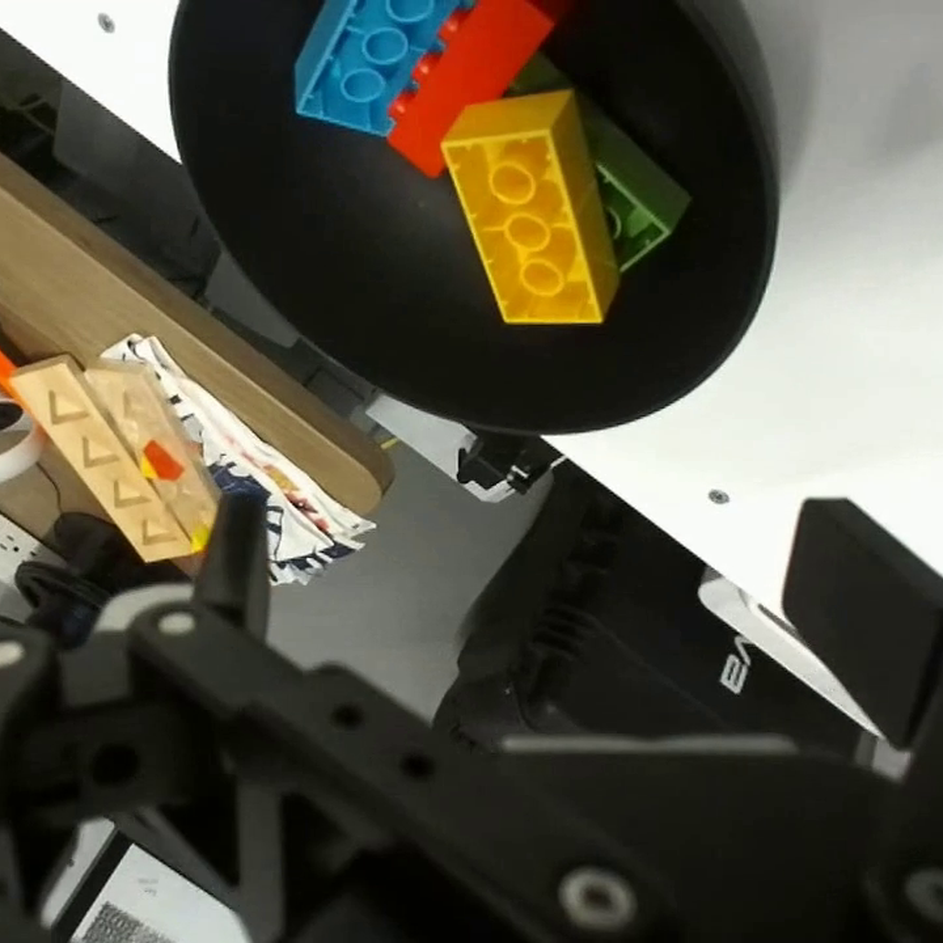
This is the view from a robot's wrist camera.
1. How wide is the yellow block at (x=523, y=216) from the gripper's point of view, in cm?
Roughly 4 centimeters.
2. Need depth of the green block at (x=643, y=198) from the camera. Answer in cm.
Depth: 27 centimeters.
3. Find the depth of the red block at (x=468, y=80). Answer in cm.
About 26 centimeters from the camera.
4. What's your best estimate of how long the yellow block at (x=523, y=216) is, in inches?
I make the yellow block at (x=523, y=216) about 3 inches.
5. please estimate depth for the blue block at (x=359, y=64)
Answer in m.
About 0.26 meters.
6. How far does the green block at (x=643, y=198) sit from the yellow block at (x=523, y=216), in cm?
Best guess: 3 centimeters.
